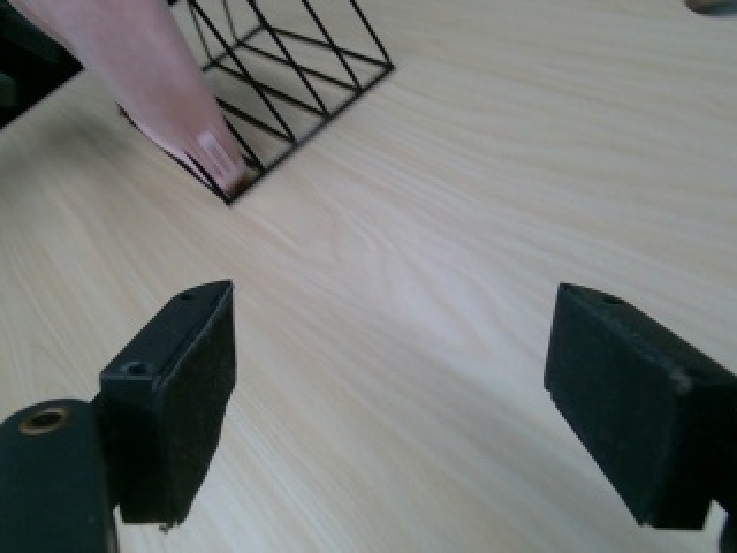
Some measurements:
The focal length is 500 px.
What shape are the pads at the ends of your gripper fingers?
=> They are chunky and block-like, with flat faces and angular edges.
Please identify which of the spot seen at (141, 79) and point (65, 148) is nearest the camera.
=> the spot seen at (141, 79)
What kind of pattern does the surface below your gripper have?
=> It has a pale wood-grain pattern with fine streaks.
Seen from the camera, which is farther off, point (100, 279) or point (332, 250)?
=> point (100, 279)
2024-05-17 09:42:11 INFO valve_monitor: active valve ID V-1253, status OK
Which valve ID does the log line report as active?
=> V-1253
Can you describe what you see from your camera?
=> My two dark gripper fingers are open above a light wood-grain surface, with a long pink object and a black wire frame at the upper left.
